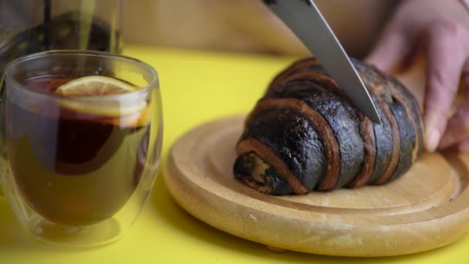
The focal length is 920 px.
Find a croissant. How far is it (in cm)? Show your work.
Location: (327, 133)
Opposite edges: (236, 145), (421, 120)
Apparent span = √((421 − 236)² + (145 − 120)²) = 187 px
Real span ≈ 12.1 cm
Distance = focal length × real span / apparent span = 920 × 12.1 / 187 = 59.5 cm
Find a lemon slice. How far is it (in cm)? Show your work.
Location: (99, 91)
Opposite edges: (55, 89), (146, 103)
Apparent span = √((146 − 55)² + (103 − 89)²) = 92 px
Real span ≈ 5.2 cm
Distance = focal length × real span / apparent span = 920 × 5.2 / 92 = 52.0 cm
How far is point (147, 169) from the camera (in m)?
0.554
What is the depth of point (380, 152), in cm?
59.7
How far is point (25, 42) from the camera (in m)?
0.617
